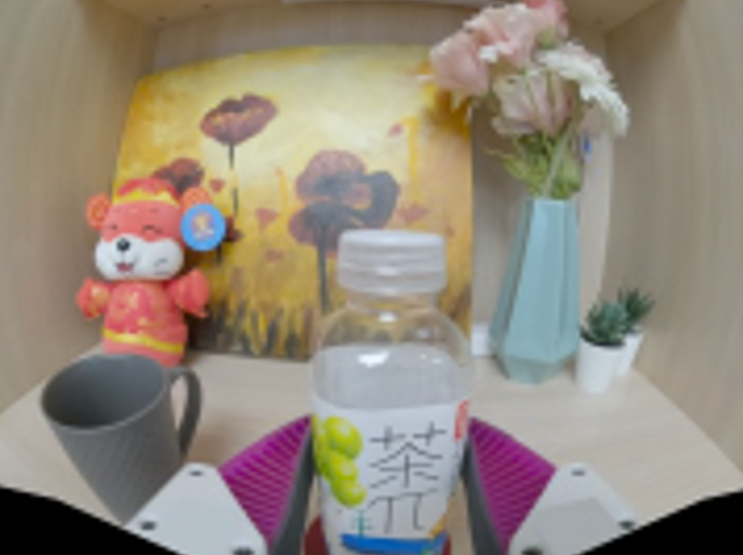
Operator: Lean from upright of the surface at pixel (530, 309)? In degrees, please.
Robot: ~7°
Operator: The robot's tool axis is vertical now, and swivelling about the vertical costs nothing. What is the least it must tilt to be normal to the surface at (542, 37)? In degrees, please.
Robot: ~56°
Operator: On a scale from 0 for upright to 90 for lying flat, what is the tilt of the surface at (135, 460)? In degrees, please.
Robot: ~8°
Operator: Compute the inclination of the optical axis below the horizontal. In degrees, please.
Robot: ~13°
